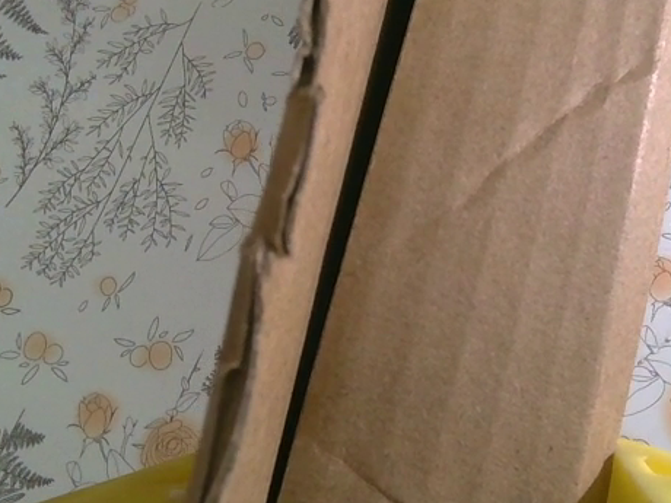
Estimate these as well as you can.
Where is the large tan-brown corrugated cardboard box at (445,490) left-right relative to the gripper fingers, and how far? Answer in a sentence. -> That's 4 mm right.
